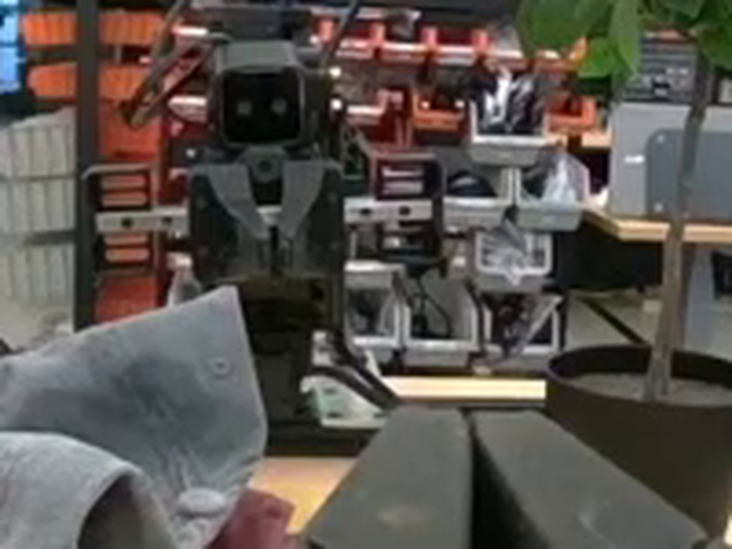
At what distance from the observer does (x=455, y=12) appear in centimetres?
240.4

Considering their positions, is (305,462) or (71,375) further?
(305,462)

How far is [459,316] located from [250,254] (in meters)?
2.083

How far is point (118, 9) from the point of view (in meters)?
2.738

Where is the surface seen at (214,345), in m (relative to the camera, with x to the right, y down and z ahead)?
(-0.057, 0.026, 0.441)

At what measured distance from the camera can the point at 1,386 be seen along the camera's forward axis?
44.0 cm

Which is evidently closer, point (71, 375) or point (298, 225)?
point (71, 375)

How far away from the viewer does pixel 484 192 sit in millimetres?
2449

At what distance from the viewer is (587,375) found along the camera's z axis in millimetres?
704

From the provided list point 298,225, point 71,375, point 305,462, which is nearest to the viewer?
point 71,375

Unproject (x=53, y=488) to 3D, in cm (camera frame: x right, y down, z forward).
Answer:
(-10.0, 6.8, 37.6)

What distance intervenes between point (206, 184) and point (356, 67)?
1.885m

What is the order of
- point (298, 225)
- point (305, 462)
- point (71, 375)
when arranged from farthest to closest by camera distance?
point (305, 462)
point (298, 225)
point (71, 375)

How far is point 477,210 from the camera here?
2.402m

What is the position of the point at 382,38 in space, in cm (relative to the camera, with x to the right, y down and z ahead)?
(3.3, -48.6, 240.3)

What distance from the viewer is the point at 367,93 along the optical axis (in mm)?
2456

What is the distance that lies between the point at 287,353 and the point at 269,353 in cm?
1.3

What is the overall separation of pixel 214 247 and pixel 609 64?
0.706 ft

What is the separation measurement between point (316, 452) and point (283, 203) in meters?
0.271

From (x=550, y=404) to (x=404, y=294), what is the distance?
194.2 cm

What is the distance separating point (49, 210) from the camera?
289.2 centimetres

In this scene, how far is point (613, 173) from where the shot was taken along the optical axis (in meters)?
2.491
